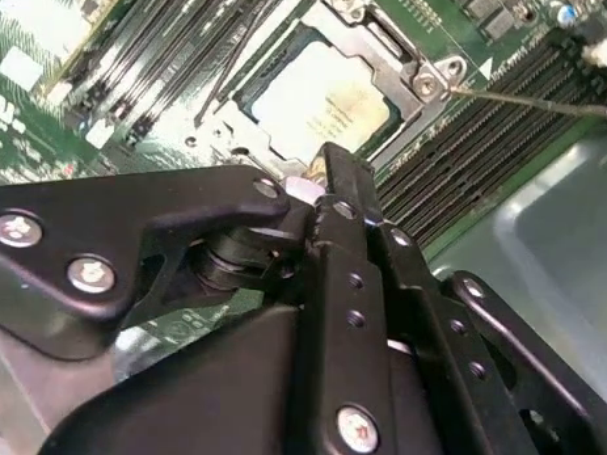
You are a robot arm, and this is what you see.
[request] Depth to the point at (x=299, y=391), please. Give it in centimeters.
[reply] 7.0
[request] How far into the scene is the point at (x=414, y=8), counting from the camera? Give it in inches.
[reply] 7.6
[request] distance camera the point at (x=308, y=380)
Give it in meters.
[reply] 0.069
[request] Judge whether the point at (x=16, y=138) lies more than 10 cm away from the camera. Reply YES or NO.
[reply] YES
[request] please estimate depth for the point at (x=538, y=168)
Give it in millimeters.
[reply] 228
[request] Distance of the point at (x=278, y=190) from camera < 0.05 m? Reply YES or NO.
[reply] NO
